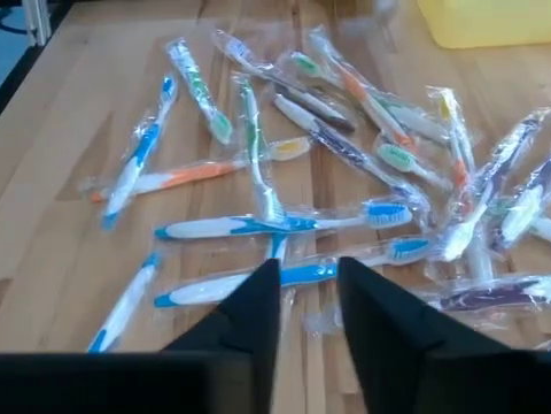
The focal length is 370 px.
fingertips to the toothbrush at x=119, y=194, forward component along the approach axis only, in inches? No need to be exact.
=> 7 inches
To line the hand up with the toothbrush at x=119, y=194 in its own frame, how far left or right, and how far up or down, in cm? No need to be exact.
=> 13 centimetres left, then 4 centimetres down
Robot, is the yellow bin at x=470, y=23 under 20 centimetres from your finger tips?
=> no
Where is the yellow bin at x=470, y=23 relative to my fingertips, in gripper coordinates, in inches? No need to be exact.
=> 7 inches right, then 4 inches up, then 12 inches forward
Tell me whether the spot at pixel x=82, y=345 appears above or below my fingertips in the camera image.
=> below
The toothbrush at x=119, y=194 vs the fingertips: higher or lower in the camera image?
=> higher
